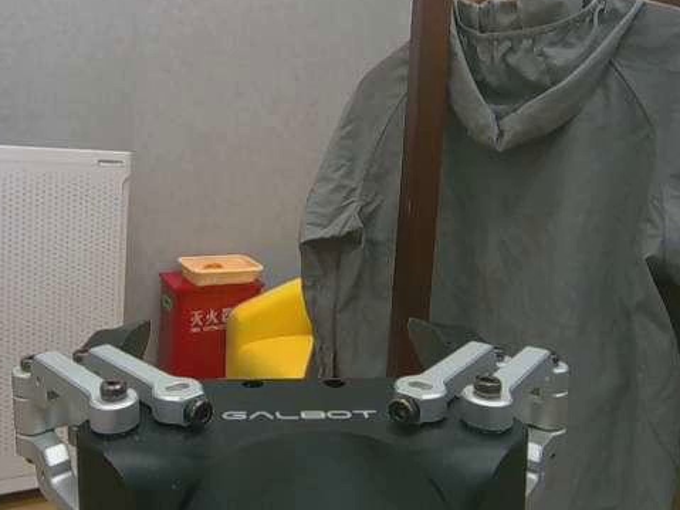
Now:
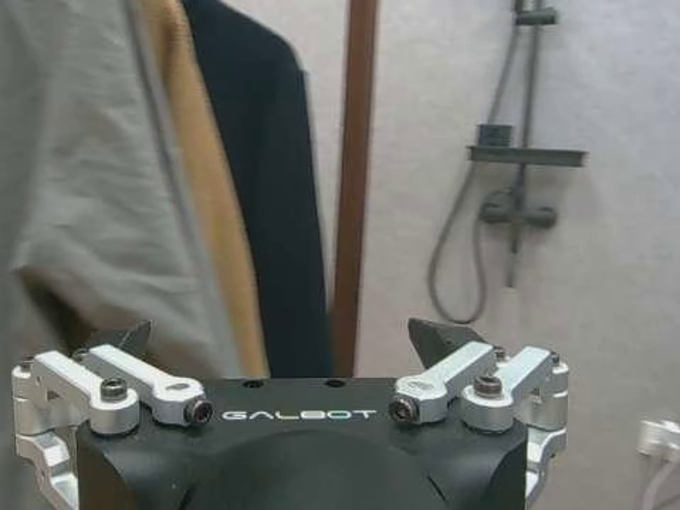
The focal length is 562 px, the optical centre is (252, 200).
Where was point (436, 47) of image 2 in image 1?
out of view
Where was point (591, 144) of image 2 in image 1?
out of view
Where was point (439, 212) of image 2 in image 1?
out of view
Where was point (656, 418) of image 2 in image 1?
out of view
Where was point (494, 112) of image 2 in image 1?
out of view
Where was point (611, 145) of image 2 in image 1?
out of view
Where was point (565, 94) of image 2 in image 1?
out of view
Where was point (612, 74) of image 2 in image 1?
out of view
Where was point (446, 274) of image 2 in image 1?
out of view
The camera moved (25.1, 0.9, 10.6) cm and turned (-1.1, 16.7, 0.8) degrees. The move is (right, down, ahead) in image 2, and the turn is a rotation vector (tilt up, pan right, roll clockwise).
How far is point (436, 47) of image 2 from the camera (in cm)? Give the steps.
Match in image 1: out of view, so can't triangulate
Depth by eye ≈ 162.8 cm
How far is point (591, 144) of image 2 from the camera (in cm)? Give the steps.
Match in image 1: out of view, so can't triangulate
Depth by eye ≈ 147.8 cm
